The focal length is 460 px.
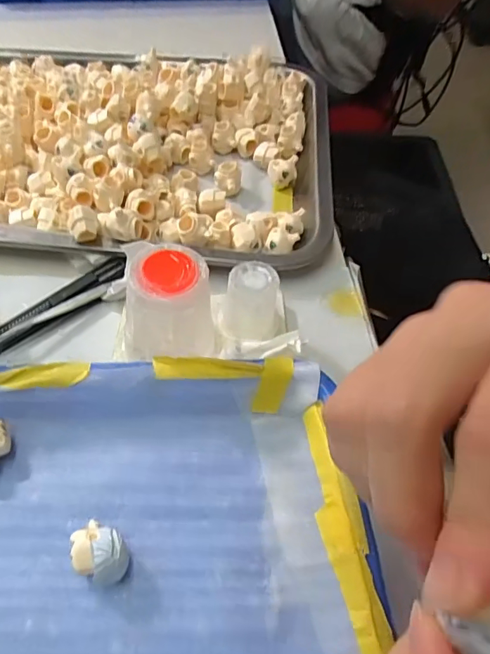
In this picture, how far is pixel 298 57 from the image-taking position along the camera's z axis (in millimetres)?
950

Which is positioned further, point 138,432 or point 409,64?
point 409,64

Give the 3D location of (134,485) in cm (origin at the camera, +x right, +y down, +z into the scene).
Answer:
(-5.7, 8.2, 21.9)

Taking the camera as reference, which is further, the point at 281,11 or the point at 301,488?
the point at 281,11

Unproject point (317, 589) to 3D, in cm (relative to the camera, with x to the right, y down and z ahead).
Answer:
(3.1, 11.5, 19.1)

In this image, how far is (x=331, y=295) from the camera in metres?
0.326

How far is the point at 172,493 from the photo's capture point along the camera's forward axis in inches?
8.65

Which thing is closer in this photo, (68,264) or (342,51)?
(68,264)

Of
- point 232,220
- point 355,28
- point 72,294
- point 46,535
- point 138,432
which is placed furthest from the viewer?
point 355,28

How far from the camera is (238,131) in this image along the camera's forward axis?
1.327 feet

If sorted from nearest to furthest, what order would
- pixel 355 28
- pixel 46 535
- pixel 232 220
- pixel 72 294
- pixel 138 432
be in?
pixel 46 535, pixel 138 432, pixel 72 294, pixel 232 220, pixel 355 28

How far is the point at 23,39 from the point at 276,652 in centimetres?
66.2

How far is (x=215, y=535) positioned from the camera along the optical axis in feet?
0.694

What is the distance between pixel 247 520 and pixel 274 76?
397 millimetres

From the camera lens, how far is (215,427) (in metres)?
0.246

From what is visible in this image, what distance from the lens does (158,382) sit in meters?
0.235

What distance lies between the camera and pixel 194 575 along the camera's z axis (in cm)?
19.9

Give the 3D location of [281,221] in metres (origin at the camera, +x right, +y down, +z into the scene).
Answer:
(0.022, -0.070, 0.344)

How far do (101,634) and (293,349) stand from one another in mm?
168

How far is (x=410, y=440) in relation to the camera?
0.115 meters

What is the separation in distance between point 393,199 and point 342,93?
0.521m

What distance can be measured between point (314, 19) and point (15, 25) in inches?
21.83

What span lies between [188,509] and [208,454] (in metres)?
0.032
